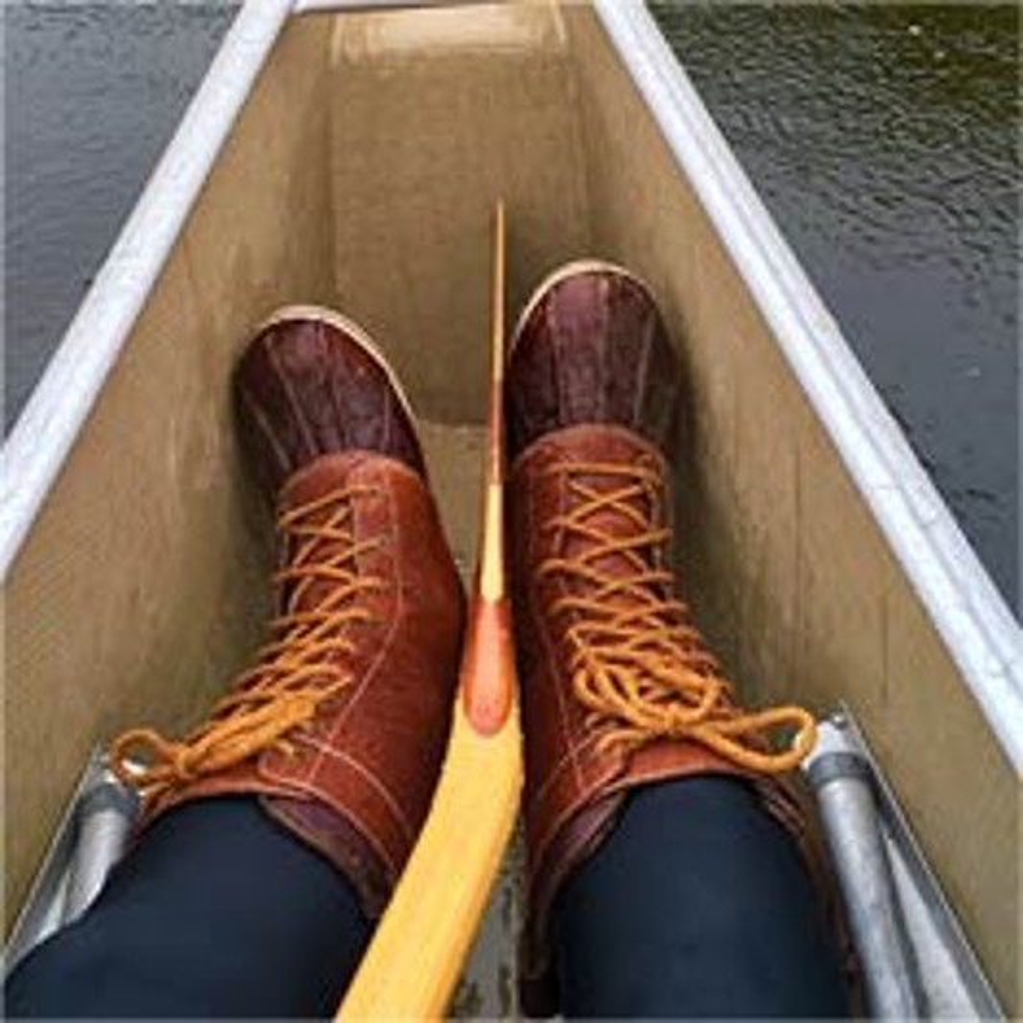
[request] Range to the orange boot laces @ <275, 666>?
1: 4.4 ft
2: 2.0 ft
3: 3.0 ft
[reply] 1
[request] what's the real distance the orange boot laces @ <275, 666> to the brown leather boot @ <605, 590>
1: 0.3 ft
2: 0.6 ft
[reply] 2
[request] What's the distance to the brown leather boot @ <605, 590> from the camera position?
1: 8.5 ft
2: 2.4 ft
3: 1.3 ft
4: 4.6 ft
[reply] 4
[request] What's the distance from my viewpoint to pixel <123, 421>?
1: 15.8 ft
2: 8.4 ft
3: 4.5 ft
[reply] 3
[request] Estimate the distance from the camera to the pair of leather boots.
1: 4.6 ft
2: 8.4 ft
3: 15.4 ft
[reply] 1
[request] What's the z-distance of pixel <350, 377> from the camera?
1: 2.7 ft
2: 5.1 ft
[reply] 2
